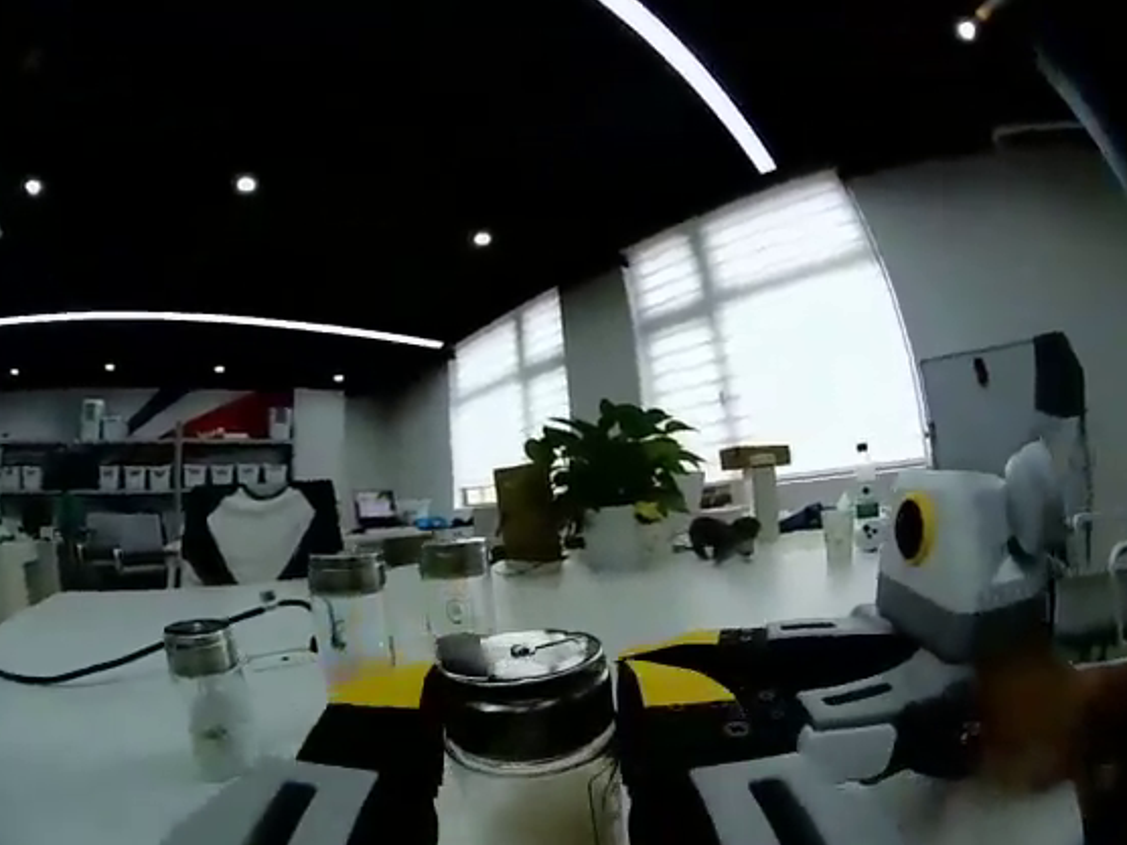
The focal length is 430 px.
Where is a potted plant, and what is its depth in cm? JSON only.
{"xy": [613, 467], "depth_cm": 90.3}
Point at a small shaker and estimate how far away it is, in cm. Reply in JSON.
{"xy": [455, 582], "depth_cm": 29.5}
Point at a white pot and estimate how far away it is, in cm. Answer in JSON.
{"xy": [613, 533], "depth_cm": 86.9}
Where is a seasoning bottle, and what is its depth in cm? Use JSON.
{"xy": [528, 694], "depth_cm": 8.6}
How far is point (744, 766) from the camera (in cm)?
5.3
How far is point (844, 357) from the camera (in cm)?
173.7
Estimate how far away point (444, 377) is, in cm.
455.8
